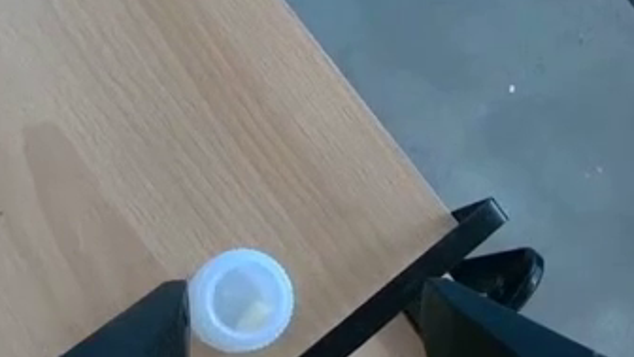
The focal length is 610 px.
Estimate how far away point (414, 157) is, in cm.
138.2
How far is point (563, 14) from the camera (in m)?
1.533
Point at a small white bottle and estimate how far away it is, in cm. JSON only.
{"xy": [238, 289], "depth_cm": 18.9}
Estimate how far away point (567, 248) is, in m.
1.400
